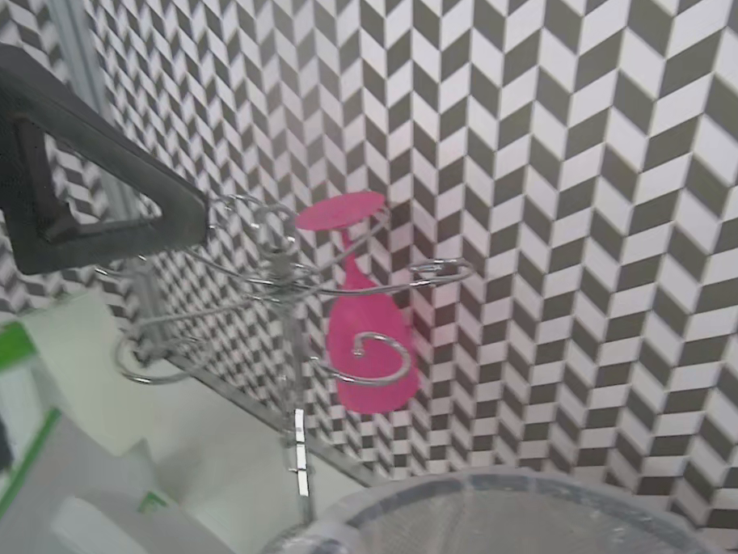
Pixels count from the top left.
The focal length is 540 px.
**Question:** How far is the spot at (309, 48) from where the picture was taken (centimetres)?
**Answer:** 48.9 centimetres.

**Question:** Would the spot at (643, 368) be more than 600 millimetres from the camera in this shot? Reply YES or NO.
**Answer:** NO.

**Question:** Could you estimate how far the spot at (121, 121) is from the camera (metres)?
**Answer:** 0.718 metres.

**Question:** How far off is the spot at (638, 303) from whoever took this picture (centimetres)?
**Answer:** 37.0 centimetres.

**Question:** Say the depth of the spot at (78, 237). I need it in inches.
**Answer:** 6.7 inches.

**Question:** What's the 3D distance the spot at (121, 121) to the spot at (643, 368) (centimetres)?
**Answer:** 66.2 centimetres.

